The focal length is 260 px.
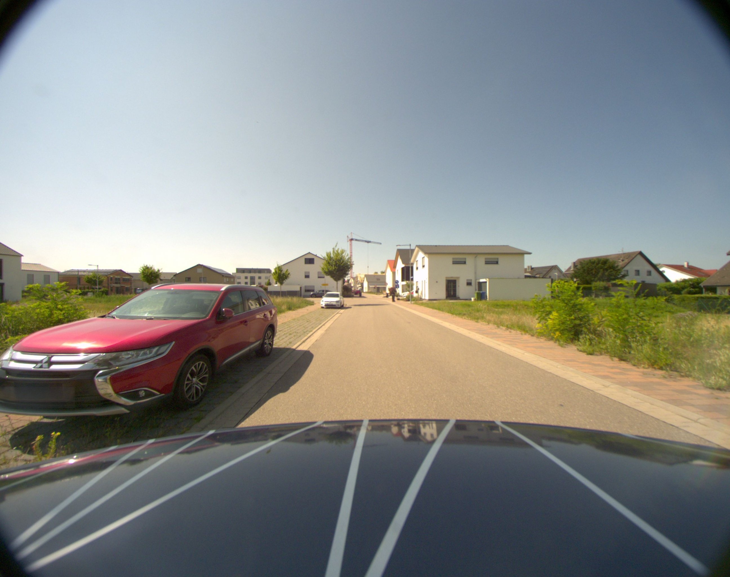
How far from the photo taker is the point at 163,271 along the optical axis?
39357mm

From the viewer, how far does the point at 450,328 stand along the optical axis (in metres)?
10.6

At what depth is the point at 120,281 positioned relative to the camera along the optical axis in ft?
255

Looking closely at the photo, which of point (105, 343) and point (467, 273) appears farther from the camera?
point (467, 273)

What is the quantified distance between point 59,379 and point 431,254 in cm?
3089

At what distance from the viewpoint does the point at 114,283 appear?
247 feet

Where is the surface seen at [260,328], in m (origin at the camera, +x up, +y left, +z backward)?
(-0.82, 2.29, -5.58)

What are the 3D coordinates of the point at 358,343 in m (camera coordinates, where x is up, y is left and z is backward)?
(-1.66, 0.25, -8.18)

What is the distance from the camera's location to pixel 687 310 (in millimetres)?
25880

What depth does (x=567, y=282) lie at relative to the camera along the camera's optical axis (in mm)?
43296

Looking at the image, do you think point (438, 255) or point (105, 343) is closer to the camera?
point (105, 343)

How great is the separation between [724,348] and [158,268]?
2077 inches

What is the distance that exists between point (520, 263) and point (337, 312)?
24.4 meters

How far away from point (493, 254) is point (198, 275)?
80219 millimetres

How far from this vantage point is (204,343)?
11.8ft

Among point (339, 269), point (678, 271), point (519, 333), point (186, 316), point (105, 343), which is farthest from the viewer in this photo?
point (678, 271)

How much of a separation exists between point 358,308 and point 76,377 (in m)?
21.4

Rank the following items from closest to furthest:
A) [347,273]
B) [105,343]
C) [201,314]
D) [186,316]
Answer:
[105,343]
[186,316]
[201,314]
[347,273]

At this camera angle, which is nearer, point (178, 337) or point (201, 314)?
point (178, 337)

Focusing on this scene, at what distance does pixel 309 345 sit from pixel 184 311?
3.83 metres

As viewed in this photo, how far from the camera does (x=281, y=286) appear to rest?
49.2 metres

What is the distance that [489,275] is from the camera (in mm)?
31061

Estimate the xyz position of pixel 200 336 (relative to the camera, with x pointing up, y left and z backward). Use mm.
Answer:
(-643, 2365, -3652)
